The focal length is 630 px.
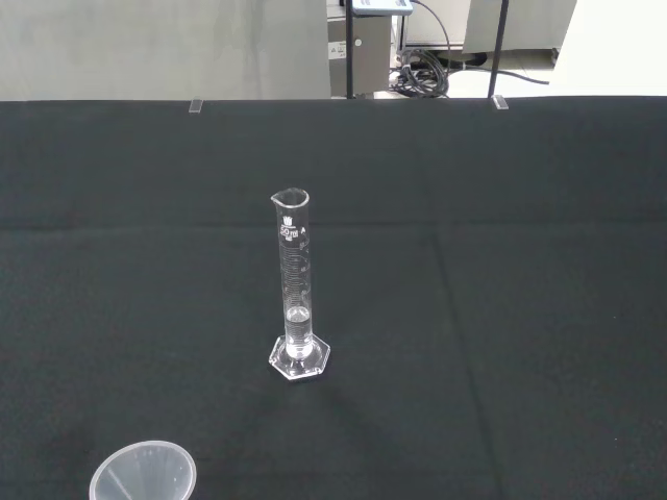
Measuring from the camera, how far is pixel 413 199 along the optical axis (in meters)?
0.851

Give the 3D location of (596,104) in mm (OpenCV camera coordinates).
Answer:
(429, -242, 1060)

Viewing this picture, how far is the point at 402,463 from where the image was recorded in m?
0.555

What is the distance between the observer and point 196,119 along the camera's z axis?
1004 millimetres

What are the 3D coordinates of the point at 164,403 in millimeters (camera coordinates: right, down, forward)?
(-161, 143, 598)

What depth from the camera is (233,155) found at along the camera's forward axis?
927 mm

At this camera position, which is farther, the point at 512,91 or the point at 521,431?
the point at 512,91

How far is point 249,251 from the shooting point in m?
0.765

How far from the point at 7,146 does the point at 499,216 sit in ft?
2.319

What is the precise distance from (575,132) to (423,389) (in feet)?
1.866

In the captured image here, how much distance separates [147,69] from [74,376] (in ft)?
4.879

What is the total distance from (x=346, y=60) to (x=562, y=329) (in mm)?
1572

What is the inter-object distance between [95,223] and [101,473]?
0.463 metres

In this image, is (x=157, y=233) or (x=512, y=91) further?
(x=512, y=91)

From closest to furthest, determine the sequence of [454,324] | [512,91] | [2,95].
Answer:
[454,324], [2,95], [512,91]

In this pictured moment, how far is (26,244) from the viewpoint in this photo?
0.769 metres

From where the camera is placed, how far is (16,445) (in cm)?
56.3

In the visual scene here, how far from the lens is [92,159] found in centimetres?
91.2

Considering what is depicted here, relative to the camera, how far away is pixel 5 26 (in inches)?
67.83

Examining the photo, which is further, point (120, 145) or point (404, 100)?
point (404, 100)

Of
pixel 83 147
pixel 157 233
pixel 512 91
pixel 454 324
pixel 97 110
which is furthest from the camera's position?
pixel 512 91

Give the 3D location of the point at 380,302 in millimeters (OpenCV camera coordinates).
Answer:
(49, 57, 703)

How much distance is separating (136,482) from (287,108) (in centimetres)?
72.9
